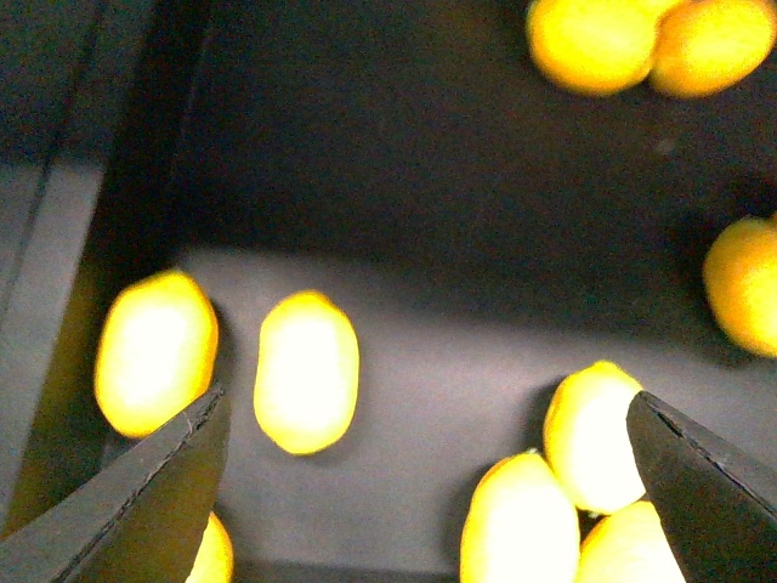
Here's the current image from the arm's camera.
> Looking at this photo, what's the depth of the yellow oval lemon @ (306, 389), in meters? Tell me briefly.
From the viewpoint of this photo, the yellow oval lemon @ (306, 389) is 0.237 meters away.
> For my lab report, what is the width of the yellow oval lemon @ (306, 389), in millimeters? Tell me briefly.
Width-wise, the yellow oval lemon @ (306, 389) comes in at 52 millimeters.
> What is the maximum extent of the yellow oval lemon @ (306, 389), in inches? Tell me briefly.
At full length, the yellow oval lemon @ (306, 389) measures close to 3.4 inches.
